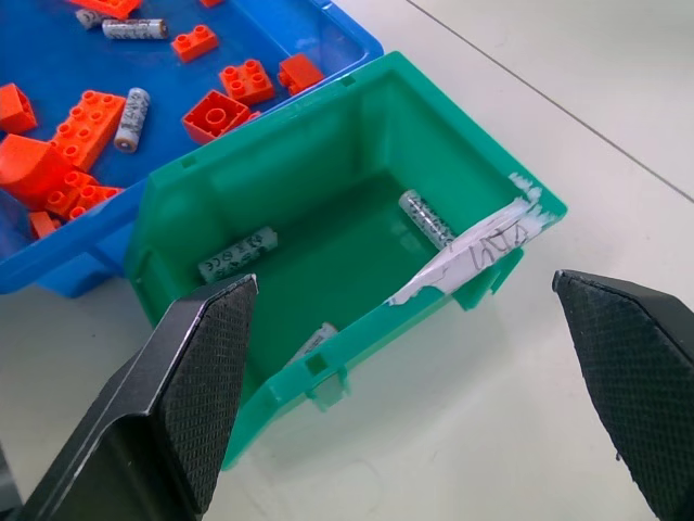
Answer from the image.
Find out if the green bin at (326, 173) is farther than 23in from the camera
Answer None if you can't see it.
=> No.
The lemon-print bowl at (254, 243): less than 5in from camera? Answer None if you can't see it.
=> None
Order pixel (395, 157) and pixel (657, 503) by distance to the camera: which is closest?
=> Pixel (657, 503).
